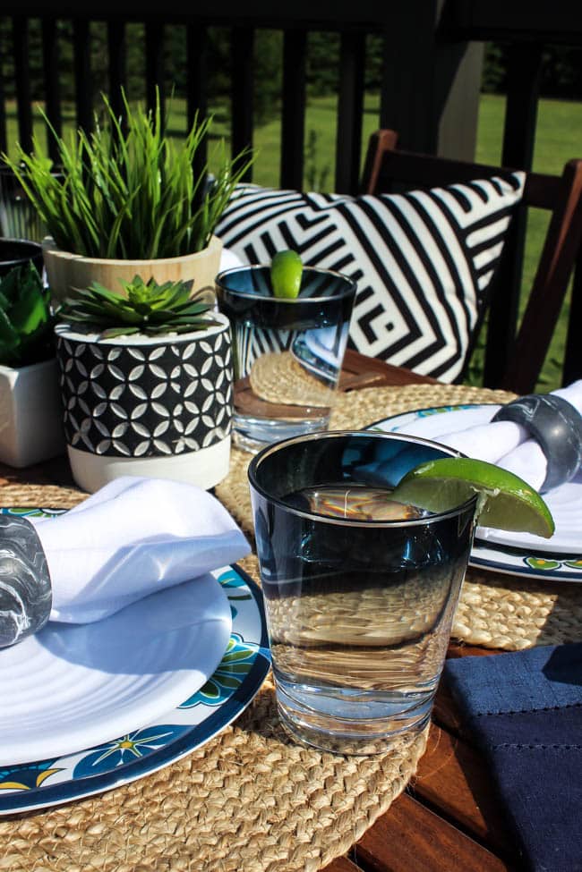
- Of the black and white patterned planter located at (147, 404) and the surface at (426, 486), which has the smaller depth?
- The surface at (426, 486).
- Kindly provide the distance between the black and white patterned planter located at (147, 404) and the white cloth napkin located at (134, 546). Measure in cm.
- 16.8 cm.
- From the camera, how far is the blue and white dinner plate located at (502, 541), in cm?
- 86.8 cm.
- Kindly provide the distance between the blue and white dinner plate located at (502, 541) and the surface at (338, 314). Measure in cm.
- 23.2 cm.
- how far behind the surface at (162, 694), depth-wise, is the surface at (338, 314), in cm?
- 30.0 cm.
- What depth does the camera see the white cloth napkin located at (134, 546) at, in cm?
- 79.9 cm.
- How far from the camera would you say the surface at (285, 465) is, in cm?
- 74.0 cm.
